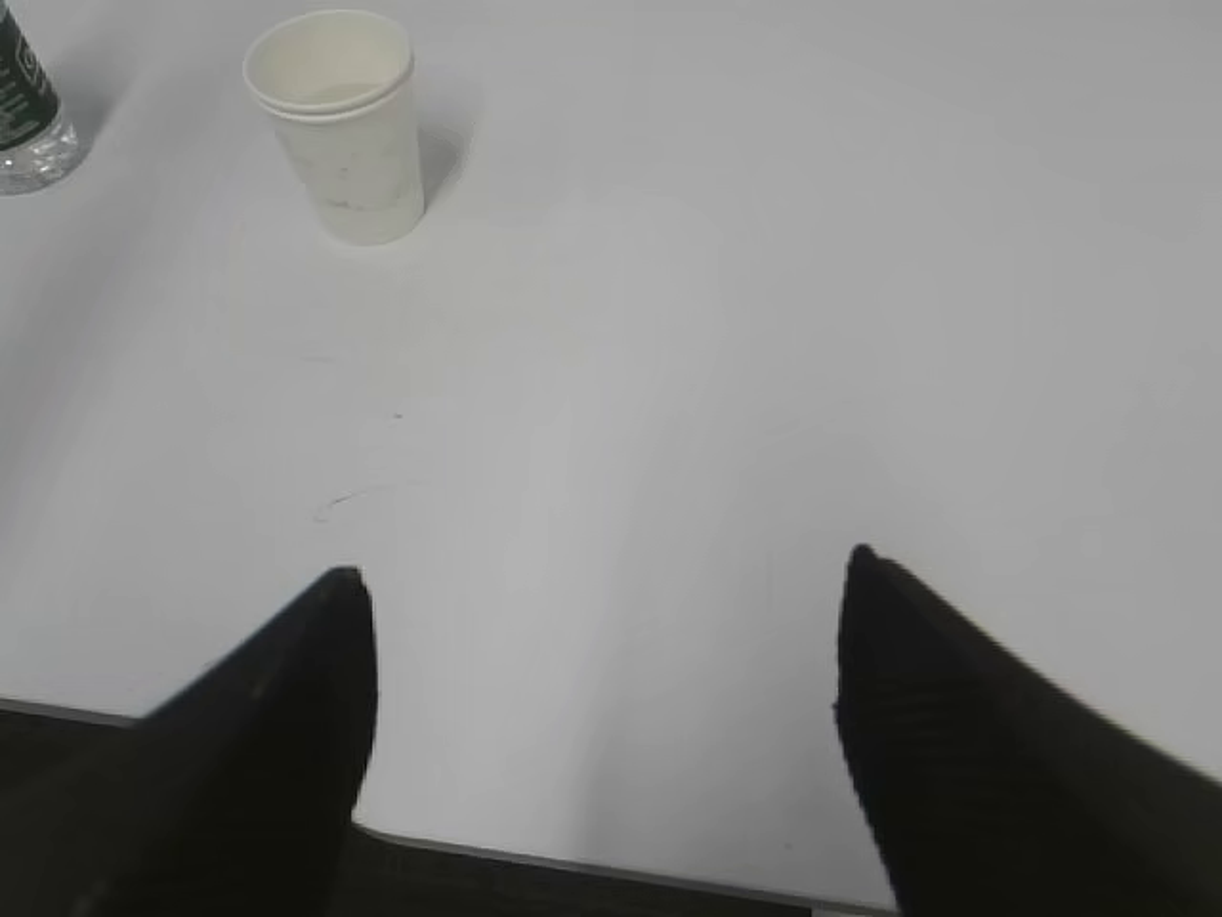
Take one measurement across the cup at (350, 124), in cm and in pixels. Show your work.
True span ≈ 6.3 cm
Edge pixels: (287, 160), (413, 89)
Span in the image = √((413 - 287)² + (160 - 89)²) = 145 px
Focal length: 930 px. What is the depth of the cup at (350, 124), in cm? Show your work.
Distance = focal length · true span / span in the image = 930 · 6.3 / 145 = 40.4 cm
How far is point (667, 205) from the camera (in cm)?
46.9
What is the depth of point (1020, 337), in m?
0.423
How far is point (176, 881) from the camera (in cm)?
6.8
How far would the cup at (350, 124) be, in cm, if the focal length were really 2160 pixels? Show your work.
Distance = focal length · true span / span in the image = 2160 · 6.3 / 145 = 93.8 cm
